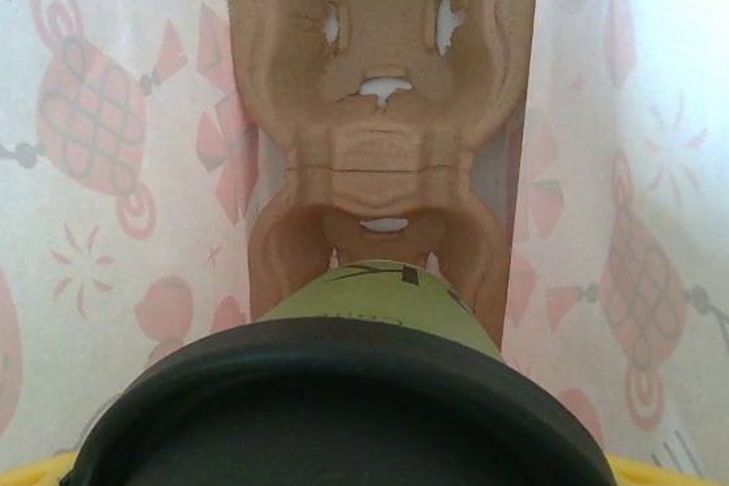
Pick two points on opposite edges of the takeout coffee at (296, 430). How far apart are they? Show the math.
Real size ~ 6.7 cm
Opposite edges: (91, 430), (585, 430)
Size in the image = 585 - 91 = 494 px
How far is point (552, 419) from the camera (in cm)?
6.5
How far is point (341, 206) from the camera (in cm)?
20.7
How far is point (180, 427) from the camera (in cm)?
7.0
